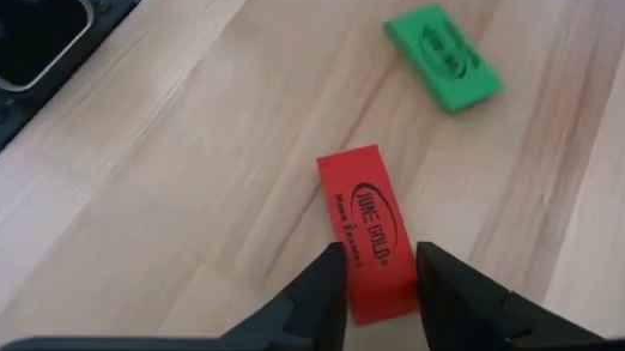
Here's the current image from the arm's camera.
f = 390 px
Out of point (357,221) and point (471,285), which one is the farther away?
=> point (357,221)
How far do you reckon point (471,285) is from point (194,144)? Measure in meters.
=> 0.103 m
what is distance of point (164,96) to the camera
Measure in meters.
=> 0.151 m
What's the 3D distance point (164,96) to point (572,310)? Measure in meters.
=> 0.151 m
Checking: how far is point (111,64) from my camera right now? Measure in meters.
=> 0.162 m
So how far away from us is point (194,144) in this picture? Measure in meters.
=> 0.139 m
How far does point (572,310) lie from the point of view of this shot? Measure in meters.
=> 0.098 m
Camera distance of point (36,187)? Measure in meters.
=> 0.142 m
